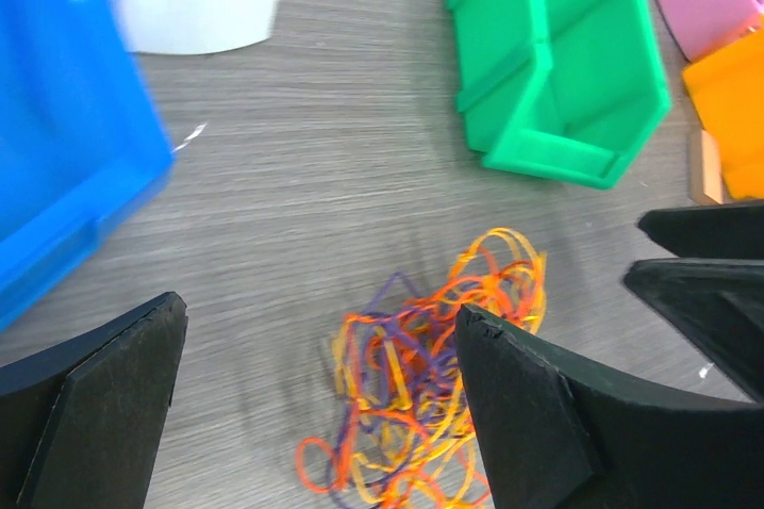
Where's the blue bin at (22, 154) relative to the claw, left or right?
Answer:
left
If we only count the gripper's forward direction, how far is the blue bin at (22, 154) from the fingertips? [inches] Number only.
Answer:
3.6
does the tool need to go right to center on the green bin at (565, 95)
(yes/no)
Answer:
Yes
